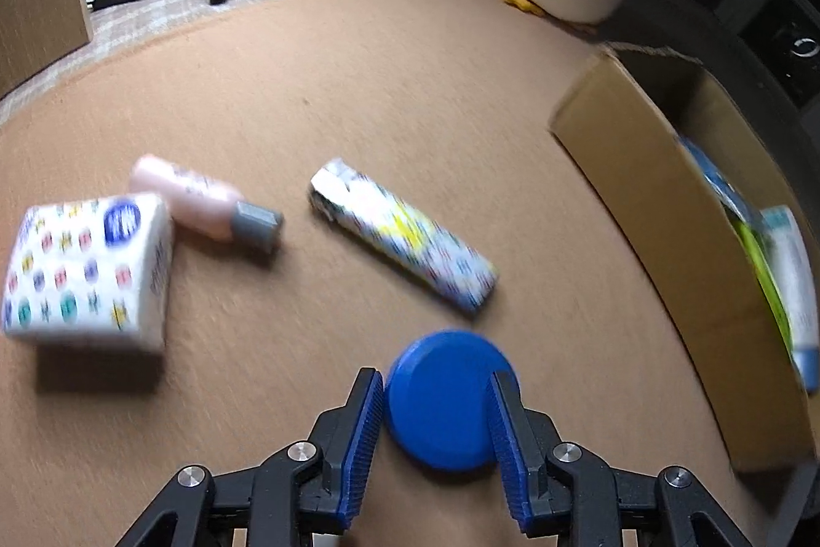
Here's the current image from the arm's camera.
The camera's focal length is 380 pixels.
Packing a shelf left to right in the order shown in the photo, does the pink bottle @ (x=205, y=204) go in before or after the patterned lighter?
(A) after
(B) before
B
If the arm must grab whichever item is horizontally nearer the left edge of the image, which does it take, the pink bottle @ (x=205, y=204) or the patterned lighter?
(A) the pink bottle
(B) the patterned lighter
A
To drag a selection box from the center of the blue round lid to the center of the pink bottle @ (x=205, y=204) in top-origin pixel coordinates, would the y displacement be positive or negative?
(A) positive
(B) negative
B
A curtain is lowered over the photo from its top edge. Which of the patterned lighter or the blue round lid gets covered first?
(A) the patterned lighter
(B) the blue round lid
A
